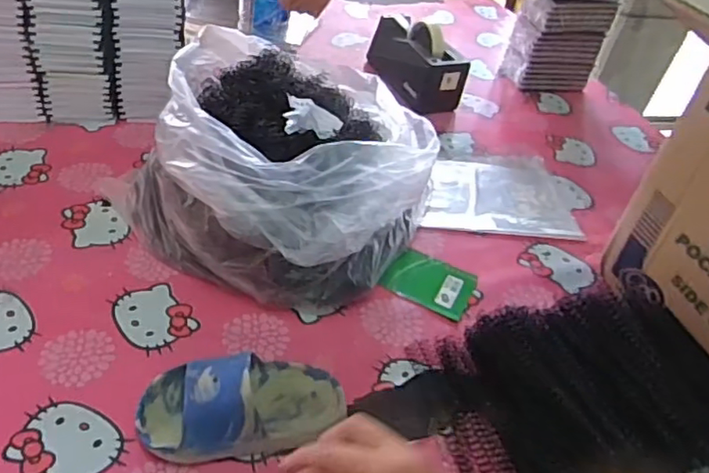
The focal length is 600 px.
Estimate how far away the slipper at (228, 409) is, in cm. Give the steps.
Edges: (135, 418), (346, 405)
True size parallel to the image plane ≈ 18.3 cm
Size in the image = √((346 - 135)² + (418 - 405)²) = 211 px
Depth = focal length · true size / size in the image = 600 · 18.3 / 211 = 52.0 cm
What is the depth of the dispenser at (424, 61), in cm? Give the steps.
Edges: (367, 51), (465, 86)
True size parallel to the image plane ≈ 17.7 cm
Size in the image = √((465 - 367)² + (86 - 51)²) = 104 px
Depth = focal length · true size / size in the image = 600 · 17.7 / 104 = 102.1 cm
